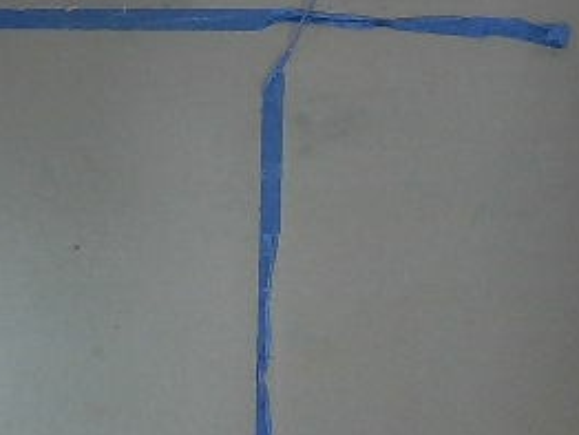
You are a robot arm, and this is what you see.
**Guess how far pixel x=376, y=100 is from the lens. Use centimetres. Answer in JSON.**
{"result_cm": 47.6}

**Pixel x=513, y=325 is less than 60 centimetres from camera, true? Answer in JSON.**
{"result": true}

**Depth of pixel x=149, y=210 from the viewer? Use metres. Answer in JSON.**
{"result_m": 0.482}

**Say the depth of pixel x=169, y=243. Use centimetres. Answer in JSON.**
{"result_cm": 48.6}

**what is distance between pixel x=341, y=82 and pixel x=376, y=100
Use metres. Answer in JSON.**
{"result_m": 0.018}

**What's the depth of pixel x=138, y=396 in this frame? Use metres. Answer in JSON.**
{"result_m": 0.500}

